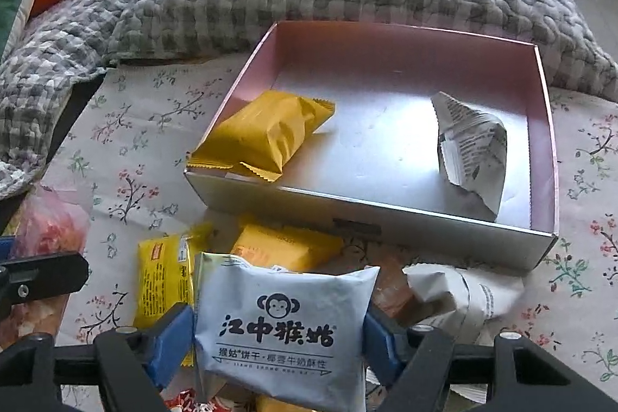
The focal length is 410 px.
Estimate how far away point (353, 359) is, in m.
0.12
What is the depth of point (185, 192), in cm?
33.4
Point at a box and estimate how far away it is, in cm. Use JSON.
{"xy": [365, 175], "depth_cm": 30.0}
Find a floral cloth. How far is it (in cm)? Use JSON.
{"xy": [616, 204], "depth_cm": 23.3}
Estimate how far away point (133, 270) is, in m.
0.31
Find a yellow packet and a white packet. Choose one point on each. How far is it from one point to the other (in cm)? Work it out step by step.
Yellow packet: pixel (257, 141), depth ≈ 26.6 cm
White packet: pixel (275, 332), depth ≈ 12.8 cm
Difference across the image ≈ 8.9 cm
Depth difference = 26.6 - 12.8 = 13.8 cm
Straight-line distance = √(difference across the image² + depth difference²) = √(8.9² + 13.8²) = 16.4 cm
